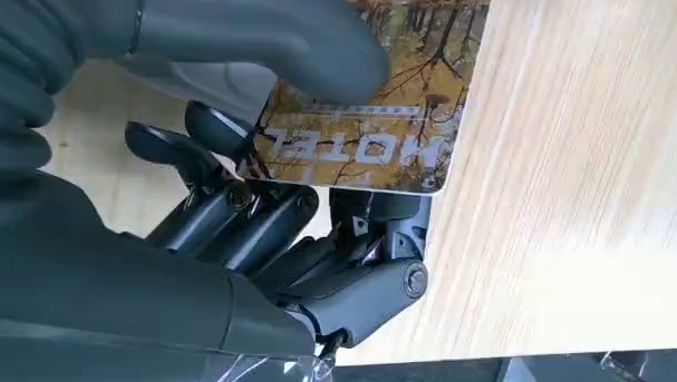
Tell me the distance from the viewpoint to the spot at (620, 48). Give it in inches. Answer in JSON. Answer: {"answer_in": 10.6}
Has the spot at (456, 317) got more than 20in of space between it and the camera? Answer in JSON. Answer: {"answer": false}
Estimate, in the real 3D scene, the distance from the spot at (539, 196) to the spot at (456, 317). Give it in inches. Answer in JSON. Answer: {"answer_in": 3.4}
